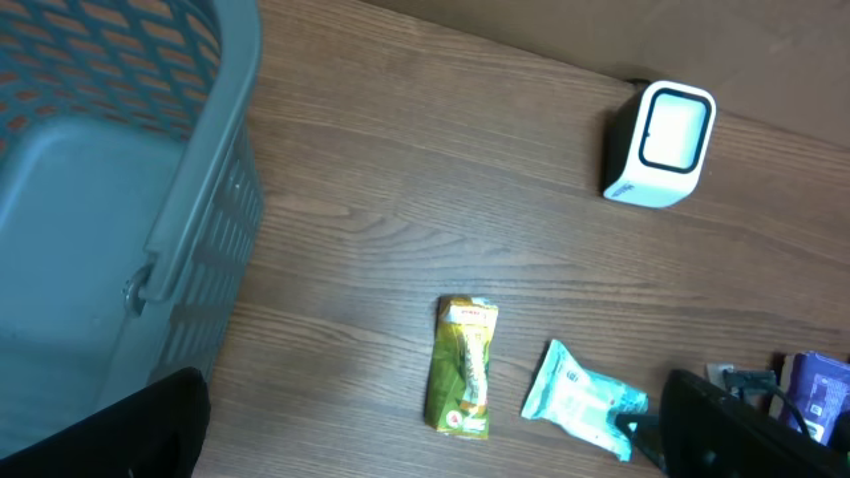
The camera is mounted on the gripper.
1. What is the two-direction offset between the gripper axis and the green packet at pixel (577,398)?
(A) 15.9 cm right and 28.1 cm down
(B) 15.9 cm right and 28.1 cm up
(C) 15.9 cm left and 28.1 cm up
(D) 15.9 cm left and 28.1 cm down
A
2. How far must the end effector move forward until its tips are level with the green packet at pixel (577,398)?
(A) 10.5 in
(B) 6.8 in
A
